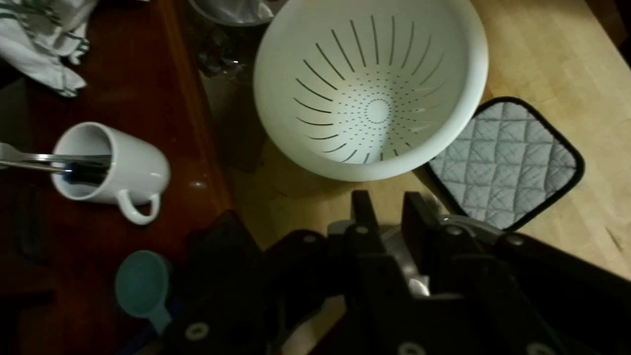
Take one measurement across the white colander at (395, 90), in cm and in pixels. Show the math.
Physical size ≈ 25.6 cm
Edge pixels: (254, 90), (482, 90)
Size in pixels = 482 - 254 = 228 px
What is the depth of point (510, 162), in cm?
48.2
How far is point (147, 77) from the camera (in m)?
0.495
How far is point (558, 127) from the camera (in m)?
0.483
